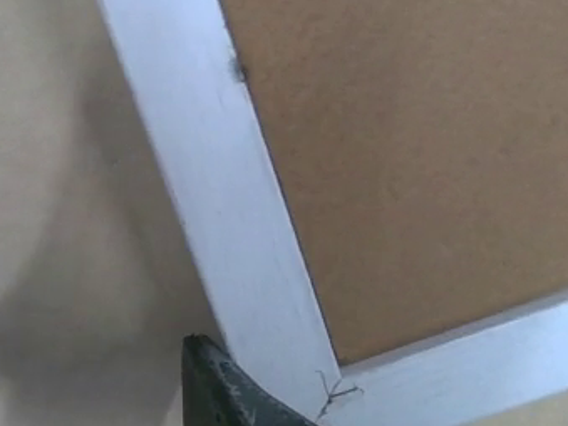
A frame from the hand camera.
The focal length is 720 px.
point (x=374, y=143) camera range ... 15.4 cm.
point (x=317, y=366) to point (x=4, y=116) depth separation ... 2.6 cm.
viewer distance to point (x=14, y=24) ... 13.2 cm.
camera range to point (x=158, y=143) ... 14.3 cm.
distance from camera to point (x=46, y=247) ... 14.3 cm.
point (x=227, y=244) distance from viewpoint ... 15.1 cm.
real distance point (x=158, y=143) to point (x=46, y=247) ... 3.2 cm.
